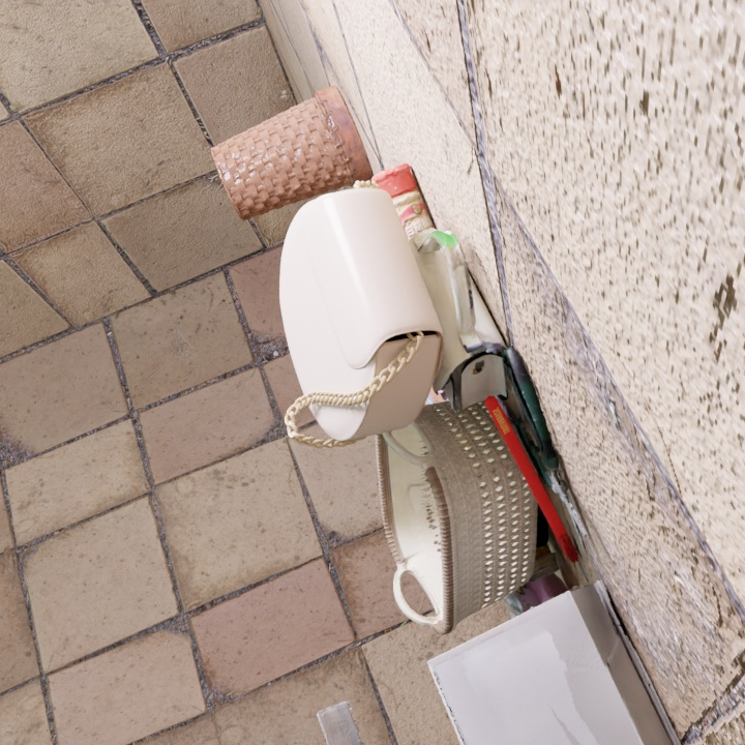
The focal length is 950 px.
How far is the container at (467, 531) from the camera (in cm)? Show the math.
Endpoints: (448, 402), (448, 632)
Real size ≈ 24.7 cm
Size in the image = 632 - 402 = 230 px
Distance = focal length * real size / size in the image = 950 * 24.7 / 230 = 102.0 cm
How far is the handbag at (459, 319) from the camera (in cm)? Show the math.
Endpoints: (446, 230), (472, 404)
Real size ≈ 15.6 cm
Size in the image = sqrt((472 - 446)^2 + (404 - 230)^2) = 176 px
Distance = focal length * real size / size in the image = 950 * 15.6 / 176 = 84.2 cm
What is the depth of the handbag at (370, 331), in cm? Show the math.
Endpoints: (353, 188), (367, 437)
Real size ≈ 22.7 cm
Size in the image = sqrt((367 - 353)^2 + (437 - 188)^2) = 249 px
Distance = focal length * real size / size in the image = 950 * 22.7 / 249 = 86.6 cm
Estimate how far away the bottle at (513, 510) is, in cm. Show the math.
Endpoints: (491, 425), (491, 596)
Real size ≈ 20.4 cm
Size in the image = 596 - 425 = 171 px
Distance = focal length * real size / size in the image = 950 * 20.4 / 171 = 113.3 cm
